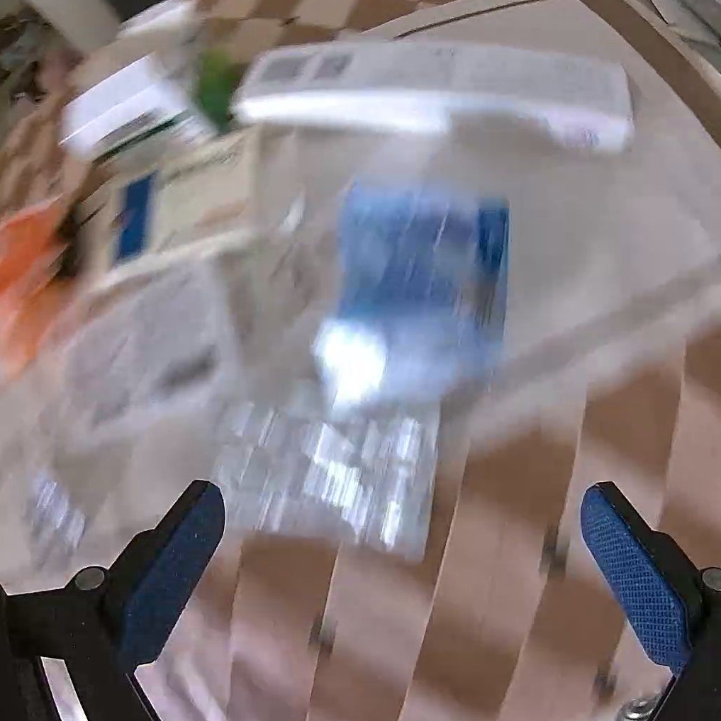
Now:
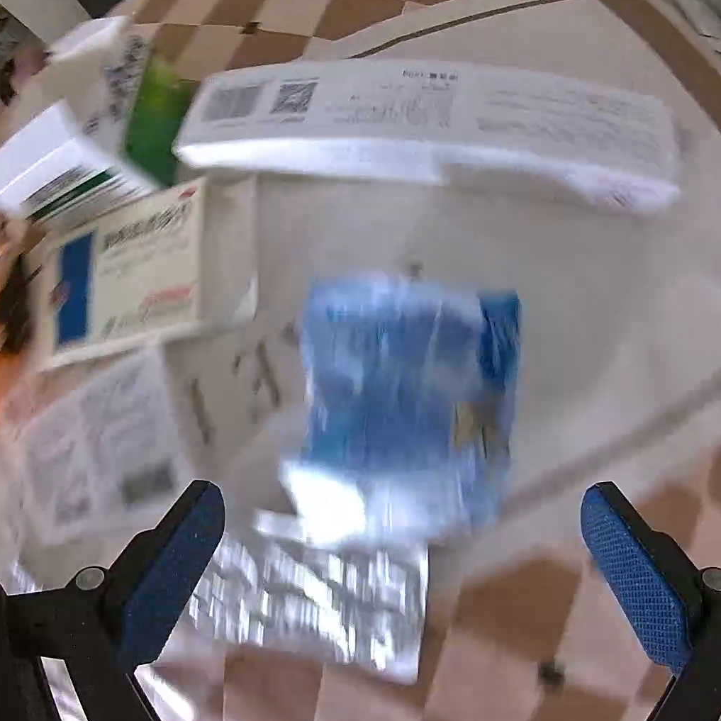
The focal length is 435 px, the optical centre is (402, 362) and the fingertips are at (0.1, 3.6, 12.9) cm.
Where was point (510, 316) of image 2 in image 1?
[502, 221]
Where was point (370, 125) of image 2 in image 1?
[392, 84]
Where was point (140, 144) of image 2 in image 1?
[203, 100]
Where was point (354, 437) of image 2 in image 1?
[376, 314]
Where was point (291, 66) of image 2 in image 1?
[328, 45]
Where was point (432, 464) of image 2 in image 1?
[439, 330]
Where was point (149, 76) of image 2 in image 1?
[208, 53]
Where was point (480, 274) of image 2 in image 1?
[478, 192]
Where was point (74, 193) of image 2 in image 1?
[142, 136]
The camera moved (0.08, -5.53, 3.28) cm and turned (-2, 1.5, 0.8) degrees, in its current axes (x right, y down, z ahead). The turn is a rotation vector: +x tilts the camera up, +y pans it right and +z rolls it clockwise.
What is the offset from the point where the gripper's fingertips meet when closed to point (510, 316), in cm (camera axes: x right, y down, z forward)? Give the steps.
Match in image 1: (502, 221)
Lens distortion: too large to triangulate
Depth ≈ 15.2 cm
Right of the camera ≈ 3.9 cm
Down from the camera ≈ -1.7 cm
Offset = (right, down, depth) − fingertips = (3.9, -1.7, 15.2) − (0.1, 3.6, 12.9) = (3.8, -5.3, 2.3) cm
Would closing now pinch that exact spot? no
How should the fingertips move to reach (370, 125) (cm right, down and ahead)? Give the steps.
Match in image 1: (392, 84)
Lens distortion: too large to triangulate
Depth ≈ 15.8 cm
Right of the camera ≈ -1.3 cm
Down from the camera ≈ -9.7 cm
Offset = (right, down, depth) − fingertips = (-1.3, -9.7, 15.8) − (0.1, 3.6, 12.9) = (-1.4, -13.3, 2.9) cm
Would closing now pinch that exact spot? no
